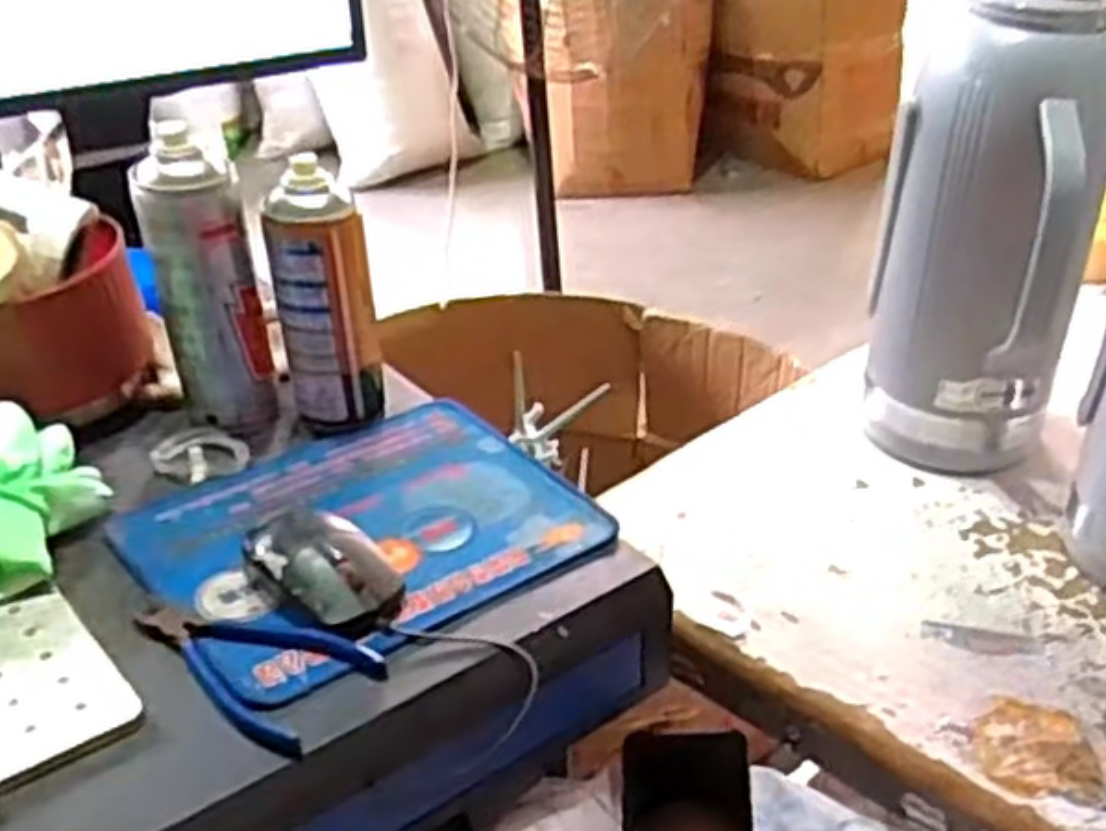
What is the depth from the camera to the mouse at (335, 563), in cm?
67.9
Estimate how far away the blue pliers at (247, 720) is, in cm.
63.4
